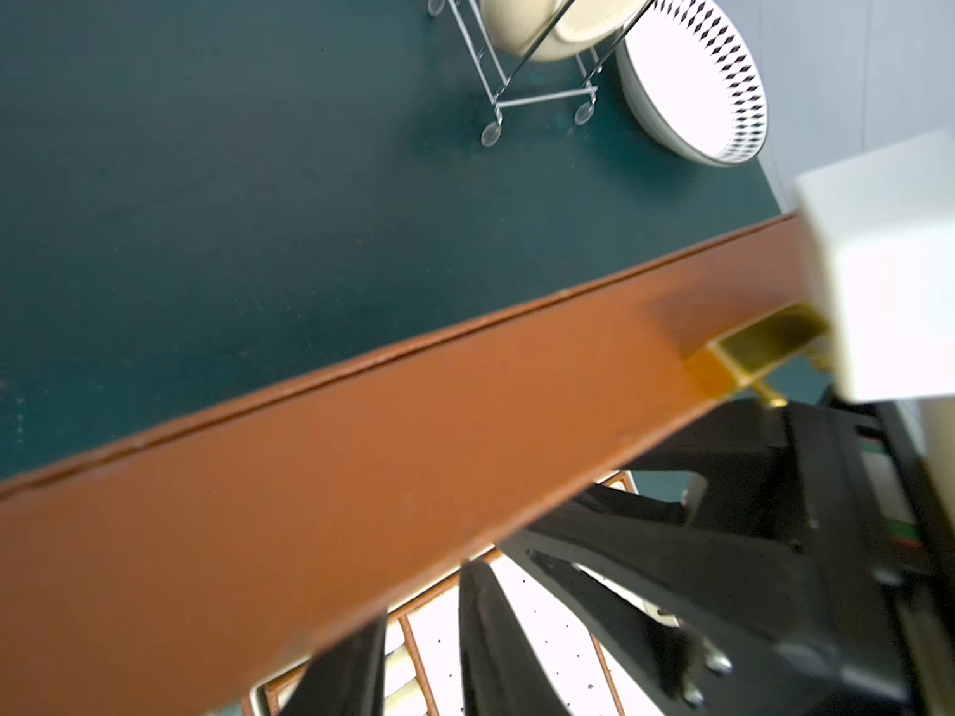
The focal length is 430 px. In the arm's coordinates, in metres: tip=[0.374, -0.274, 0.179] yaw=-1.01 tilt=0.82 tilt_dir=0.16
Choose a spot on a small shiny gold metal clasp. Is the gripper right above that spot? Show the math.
Small shiny gold metal clasp: at (731, 364)
Spot straight below the gripper: (316, 513)
Offset right in the picture ≈ 0.034 m
Offset up in the picture ≈ 0.040 m
Picture right, in the arm's axes = (cos(yaw), sin(yaw)) = (cos(-1.01), sin(-1.01)) = (0.532, -0.847)
Picture up, in the arm's axes = (-sin(yaw), cos(yaw)) = (0.847, 0.532)
Move = offset right × picture right + offset up × picture up = 0.034 × (0.532, -0.847) + 0.040 × (0.847, 0.532) = (0.052, -0.008) m
Target = tip + move = (0.374, -0.274) + (0.052, -0.008) = (0.426, -0.282) m
Distance to move = √(0.052² + (-0.008)²) = 0.053 m
Lined up (within 0.02 m)? 0.053 ≥ 0.02, so no
